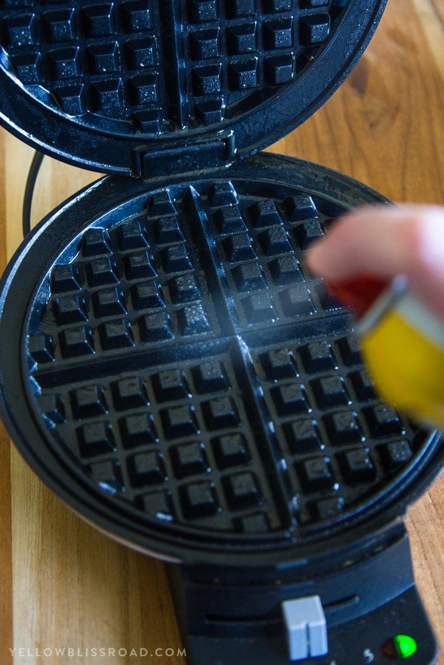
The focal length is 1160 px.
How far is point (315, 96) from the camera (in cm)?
57.7
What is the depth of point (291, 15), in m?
0.56
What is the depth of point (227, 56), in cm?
56.7
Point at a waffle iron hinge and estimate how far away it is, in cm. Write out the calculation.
Location: (185, 157)
Endpoints: (133, 166), (234, 147)
Size in the image = √((234 − 133)² + (166 − 147)²) = 103 px
Actual size ≈ 5.2 cm
Depth = focal length × actual size / size in the image = 1160 × 5.2 / 103 = 58.6 cm
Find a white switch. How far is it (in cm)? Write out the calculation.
Location: (305, 627)
Endpoints: (301, 598), (308, 656)
Size in the image = √((308 − 301)² + (656 − 598)²) = 58 px
Actual size ≈ 2.4 cm
Depth = focal length × actual size / size in the image = 1160 × 2.4 / 58 = 48.0 cm
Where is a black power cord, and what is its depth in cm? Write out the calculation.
Location: (30, 191)
Endpoints: (23, 237), (37, 151)
Size in the image = √((37 − 23)² + (237 − 151)²) = 87 px
Actual size ≈ 4.7 cm
Depth = focal length × actual size / size in the image = 1160 × 4.7 / 87 = 62.7 cm
